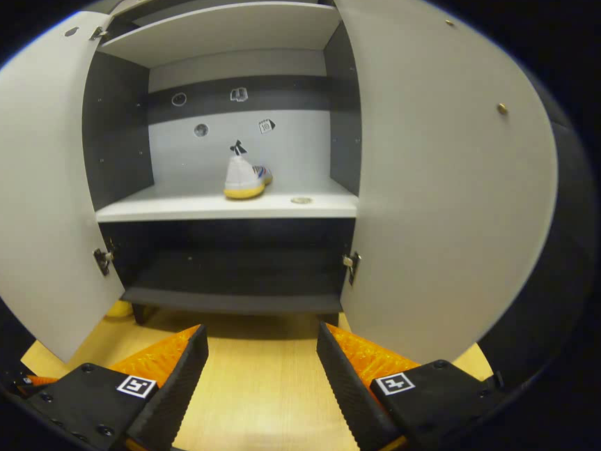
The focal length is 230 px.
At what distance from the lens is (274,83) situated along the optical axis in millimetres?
461

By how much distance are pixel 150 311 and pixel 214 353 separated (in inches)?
8.09

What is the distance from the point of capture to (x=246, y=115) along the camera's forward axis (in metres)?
0.489

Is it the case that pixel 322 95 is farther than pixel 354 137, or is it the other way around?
pixel 322 95

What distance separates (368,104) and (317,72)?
0.357 m

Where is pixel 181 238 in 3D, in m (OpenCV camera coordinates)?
(-0.324, 0.037, 0.545)

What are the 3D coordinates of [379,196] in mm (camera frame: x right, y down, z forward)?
(95, -39, 253)

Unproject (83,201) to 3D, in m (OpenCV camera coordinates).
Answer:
(-0.343, -0.053, 0.227)

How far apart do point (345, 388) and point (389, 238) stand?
0.611 ft

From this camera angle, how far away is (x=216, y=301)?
1.128ft

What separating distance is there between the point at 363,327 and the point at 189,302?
0.952ft

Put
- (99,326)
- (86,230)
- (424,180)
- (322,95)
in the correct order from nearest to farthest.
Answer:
1. (424,180)
2. (86,230)
3. (99,326)
4. (322,95)

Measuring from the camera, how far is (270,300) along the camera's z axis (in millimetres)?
363

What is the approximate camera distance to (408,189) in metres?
0.196

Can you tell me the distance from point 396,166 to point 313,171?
38.1cm

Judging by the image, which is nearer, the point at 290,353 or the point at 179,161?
the point at 290,353

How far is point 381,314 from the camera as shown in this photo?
0.236m

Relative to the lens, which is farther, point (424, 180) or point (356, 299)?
point (356, 299)

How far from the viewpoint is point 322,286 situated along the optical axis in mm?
408

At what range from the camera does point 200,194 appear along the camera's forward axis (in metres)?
0.394

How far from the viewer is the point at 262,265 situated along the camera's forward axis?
18.57 inches

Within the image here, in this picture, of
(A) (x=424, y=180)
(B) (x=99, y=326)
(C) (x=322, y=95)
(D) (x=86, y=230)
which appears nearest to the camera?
(A) (x=424, y=180)

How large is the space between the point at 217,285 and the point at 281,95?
1.728ft
